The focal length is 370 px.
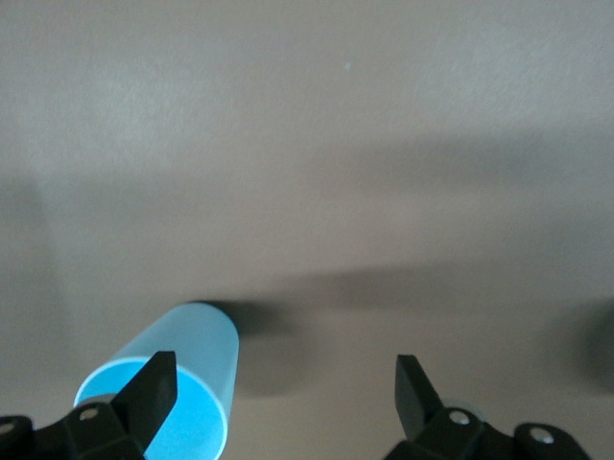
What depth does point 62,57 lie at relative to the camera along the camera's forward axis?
21.7 centimetres

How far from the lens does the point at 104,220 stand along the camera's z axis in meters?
0.24

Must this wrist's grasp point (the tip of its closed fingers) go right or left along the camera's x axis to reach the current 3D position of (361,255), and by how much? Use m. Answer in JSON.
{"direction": "right", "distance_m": 0.044}

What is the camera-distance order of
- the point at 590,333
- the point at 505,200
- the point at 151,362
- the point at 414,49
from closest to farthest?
the point at 151,362 < the point at 414,49 < the point at 505,200 < the point at 590,333

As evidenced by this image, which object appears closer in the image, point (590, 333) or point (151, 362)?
point (151, 362)

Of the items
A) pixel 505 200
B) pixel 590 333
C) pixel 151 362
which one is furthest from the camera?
pixel 590 333

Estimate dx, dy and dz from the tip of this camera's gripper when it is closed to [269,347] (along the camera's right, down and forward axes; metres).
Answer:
(-0.019, 0.018, 0.100)

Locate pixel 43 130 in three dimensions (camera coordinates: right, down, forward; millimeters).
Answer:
(-165, -64, 228)

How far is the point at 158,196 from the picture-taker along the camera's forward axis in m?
0.24

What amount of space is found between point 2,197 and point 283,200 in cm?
18.3

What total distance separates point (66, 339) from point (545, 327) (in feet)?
1.11

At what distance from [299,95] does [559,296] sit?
21.7 centimetres

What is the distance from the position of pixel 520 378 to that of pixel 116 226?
0.30 m

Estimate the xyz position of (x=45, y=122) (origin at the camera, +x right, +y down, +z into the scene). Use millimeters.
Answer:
(-163, -69, 227)

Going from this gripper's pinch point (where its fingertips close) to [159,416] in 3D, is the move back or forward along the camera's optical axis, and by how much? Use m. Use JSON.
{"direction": "back", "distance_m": 0.029}

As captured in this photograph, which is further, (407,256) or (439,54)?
(407,256)

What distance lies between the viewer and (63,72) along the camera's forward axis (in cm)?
21.9

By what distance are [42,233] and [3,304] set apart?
0.07 metres

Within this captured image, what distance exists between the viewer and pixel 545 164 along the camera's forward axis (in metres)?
0.23

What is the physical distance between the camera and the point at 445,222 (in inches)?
9.35

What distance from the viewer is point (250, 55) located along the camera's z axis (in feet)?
0.70

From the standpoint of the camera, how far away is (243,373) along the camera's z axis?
27.1cm

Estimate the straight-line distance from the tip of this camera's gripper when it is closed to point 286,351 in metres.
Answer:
0.10

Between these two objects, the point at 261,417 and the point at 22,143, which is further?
the point at 261,417

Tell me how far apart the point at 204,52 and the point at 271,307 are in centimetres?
16.5

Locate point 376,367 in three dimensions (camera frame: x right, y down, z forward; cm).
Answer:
(4.8, 9.6, 26.7)

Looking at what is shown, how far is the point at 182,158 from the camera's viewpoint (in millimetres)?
231
